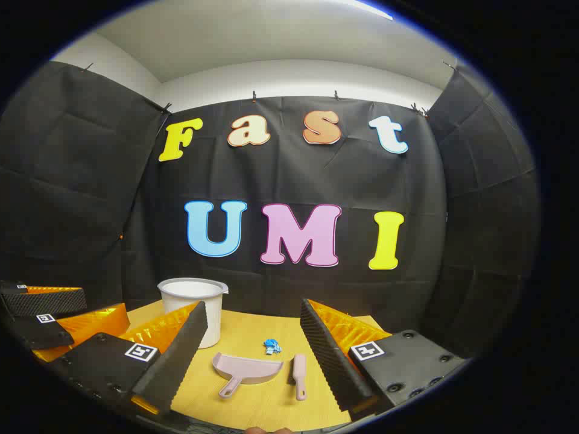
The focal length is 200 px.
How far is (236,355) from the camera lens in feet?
1.50

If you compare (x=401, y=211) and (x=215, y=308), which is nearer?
(x=215, y=308)

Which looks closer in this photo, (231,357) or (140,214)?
(231,357)

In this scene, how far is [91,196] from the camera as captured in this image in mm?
569

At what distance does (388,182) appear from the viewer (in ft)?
2.83

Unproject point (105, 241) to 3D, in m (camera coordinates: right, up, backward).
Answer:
(-0.920, -0.139, -0.643)

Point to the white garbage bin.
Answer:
(210,310)

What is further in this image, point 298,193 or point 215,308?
point 298,193

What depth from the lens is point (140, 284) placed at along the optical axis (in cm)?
77.4

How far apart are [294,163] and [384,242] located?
0.61 meters

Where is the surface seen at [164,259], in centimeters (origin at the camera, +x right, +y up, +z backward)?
(-68.7, -27.2, -88.8)

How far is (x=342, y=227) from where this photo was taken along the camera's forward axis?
2.836 feet

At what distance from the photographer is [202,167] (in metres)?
0.91

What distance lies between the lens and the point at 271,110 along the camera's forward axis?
0.93 meters

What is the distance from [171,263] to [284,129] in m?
1.02

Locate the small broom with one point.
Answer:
(300, 375)

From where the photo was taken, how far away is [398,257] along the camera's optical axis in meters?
0.84

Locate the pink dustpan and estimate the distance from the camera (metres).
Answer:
(248, 367), 0.406 metres

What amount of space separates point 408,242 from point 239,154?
3.235 ft

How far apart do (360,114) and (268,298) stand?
1.21 meters
